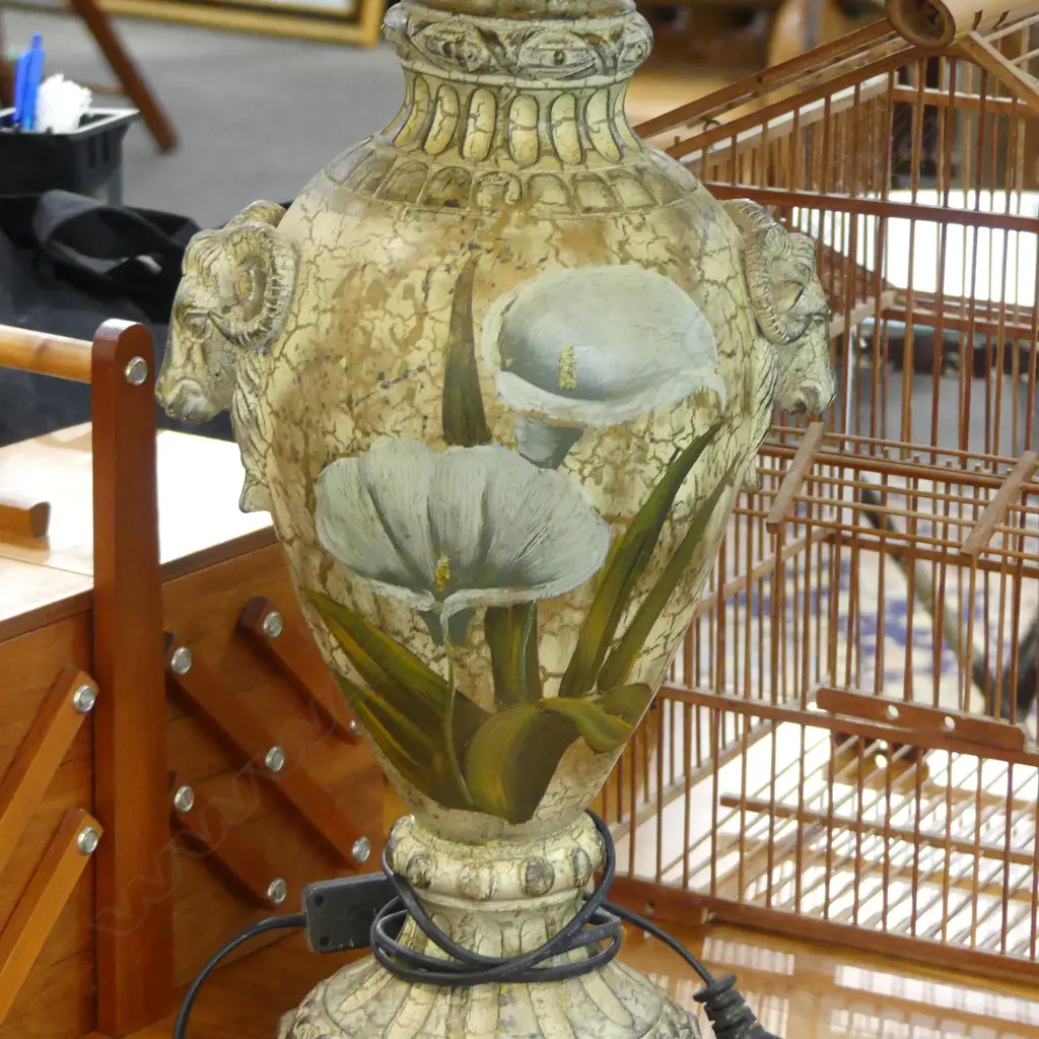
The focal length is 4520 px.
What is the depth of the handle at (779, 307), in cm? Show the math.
Opposite edges: (762, 206), (816, 414)
Real span ≈ 8.9 cm
Span in the image = sqrt((816 - 762)^2 + (414 - 206)^2) = 215 px
Distance from the camera = focal length * real span / span in the image = 4520 * 8.9 / 215 = 187.1 cm
